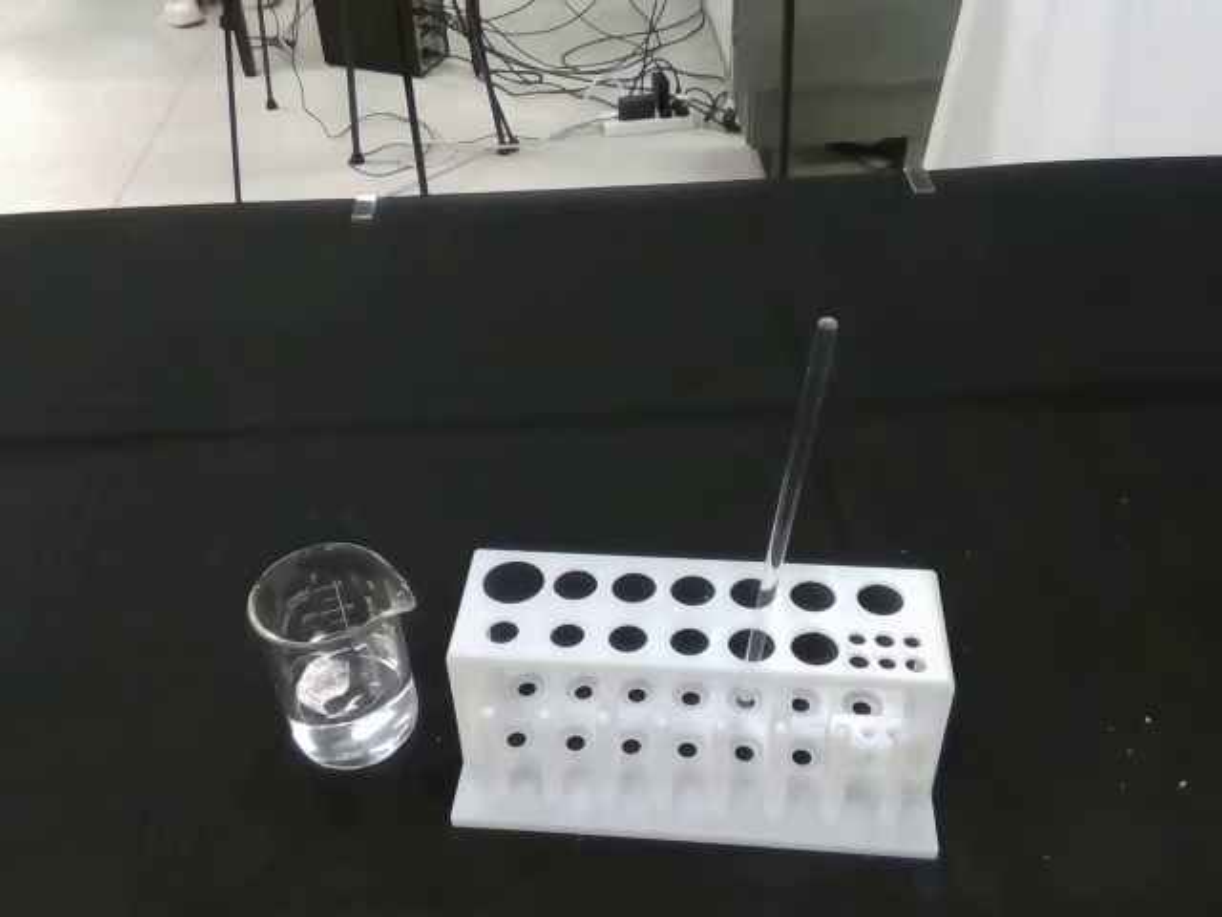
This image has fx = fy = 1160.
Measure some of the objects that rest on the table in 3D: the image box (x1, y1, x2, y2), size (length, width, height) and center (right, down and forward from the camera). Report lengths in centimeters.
- glass beaker: [248, 543, 418, 770]; [6.9, 6.5, 10.1]; [-13.5, 10.3, 58.5] cm

